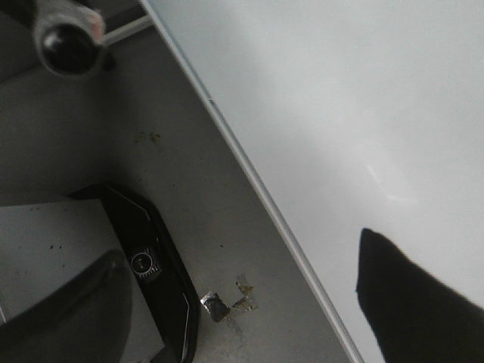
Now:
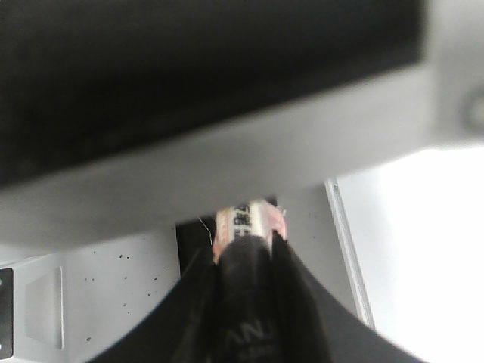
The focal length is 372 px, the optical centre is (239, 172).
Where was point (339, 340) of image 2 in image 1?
on the gripper
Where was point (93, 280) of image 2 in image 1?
[24, 275]
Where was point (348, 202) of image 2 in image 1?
[225, 109]
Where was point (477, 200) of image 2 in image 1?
[305, 57]
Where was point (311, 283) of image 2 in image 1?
on the gripper
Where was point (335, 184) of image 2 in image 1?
[212, 98]
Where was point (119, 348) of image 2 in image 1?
on the gripper
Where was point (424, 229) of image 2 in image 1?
[281, 102]
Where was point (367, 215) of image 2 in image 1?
[242, 112]
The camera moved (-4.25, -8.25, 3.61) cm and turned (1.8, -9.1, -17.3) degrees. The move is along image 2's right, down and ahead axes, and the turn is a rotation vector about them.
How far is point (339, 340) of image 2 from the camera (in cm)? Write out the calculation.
Match in image 1: it moves with the camera, so can't triangulate
Depth by eye ≈ 6.6 cm
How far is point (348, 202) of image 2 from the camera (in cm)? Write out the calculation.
Match in image 1: (225, 109)
Lens distortion: small
With the camera's turn undone = (225, 109) rotated by (-1.8, 9.1, 17.3) degrees = (301, 128)
Disparity in y = 128 − 202 = -74 px
Pixels from centre = 128 − 172 = -44 px
Depth = (focal length × move down − pixels from centre × move ahead) ÷ disparity = (372 × (-8.25) − (-44) × 3.61) ÷ (-74) = (-3069 − (-158.84)) ÷ (-74) = -2910.16 ÷ (-74) = 39.3 cm
